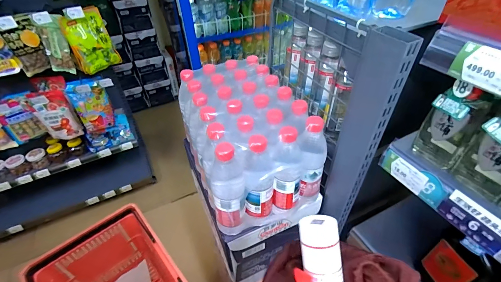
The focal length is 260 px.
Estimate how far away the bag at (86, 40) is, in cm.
117.6
